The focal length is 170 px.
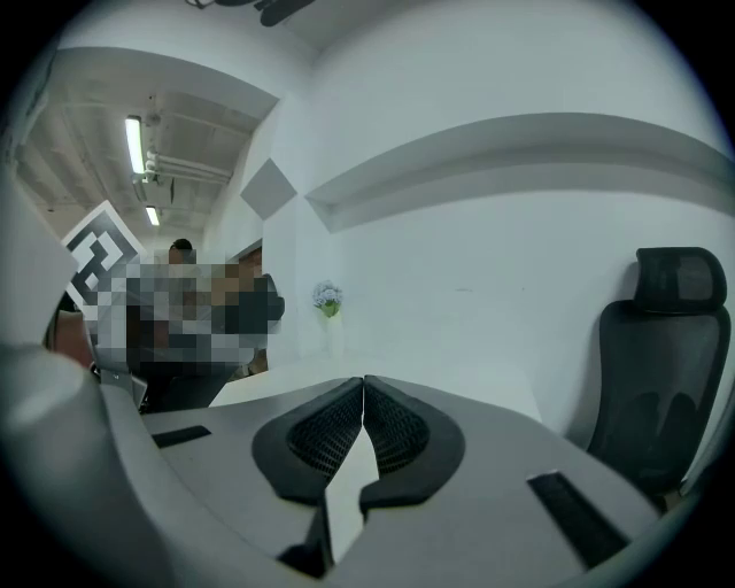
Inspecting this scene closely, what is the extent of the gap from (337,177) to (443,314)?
61.1cm

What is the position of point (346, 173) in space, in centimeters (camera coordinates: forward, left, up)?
(55.5, 7.6, 42.3)

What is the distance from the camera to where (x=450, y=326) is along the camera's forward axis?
1.686ft

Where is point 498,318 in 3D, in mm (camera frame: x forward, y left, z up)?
(429, -381, -80)

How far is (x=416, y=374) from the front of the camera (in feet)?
1.74

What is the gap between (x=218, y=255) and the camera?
6.443 ft

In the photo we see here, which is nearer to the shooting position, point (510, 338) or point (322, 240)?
point (510, 338)

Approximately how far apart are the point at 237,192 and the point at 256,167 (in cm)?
143.4

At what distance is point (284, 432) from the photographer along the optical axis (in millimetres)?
52

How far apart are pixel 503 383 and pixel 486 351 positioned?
10.9cm

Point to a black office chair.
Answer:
(659,368)

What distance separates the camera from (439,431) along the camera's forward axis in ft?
0.17

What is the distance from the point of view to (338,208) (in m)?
0.78

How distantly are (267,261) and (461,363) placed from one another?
989 millimetres

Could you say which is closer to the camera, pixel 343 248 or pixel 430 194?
pixel 430 194

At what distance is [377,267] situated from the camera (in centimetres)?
66.5

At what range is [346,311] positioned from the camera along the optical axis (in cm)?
76.5

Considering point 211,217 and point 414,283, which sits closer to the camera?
point 414,283
